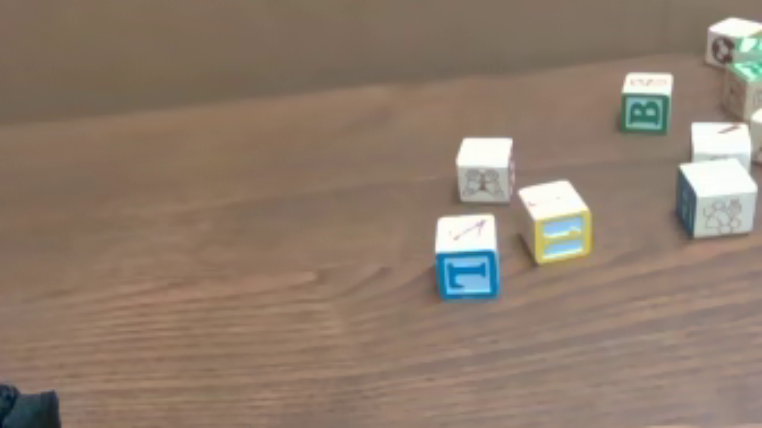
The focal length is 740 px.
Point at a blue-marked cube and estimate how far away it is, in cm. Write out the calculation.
Location: (468, 268)
Edges: (468, 216), (468, 297)
Size in the image = 297 - 216 = 81 px
Real size: about 4.1 cm
Distance = focal length * real size / size in the image = 740 * 4.1 / 81 = 37.5 cm
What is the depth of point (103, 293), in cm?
42.4
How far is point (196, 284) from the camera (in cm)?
41.9
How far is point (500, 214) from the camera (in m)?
0.437
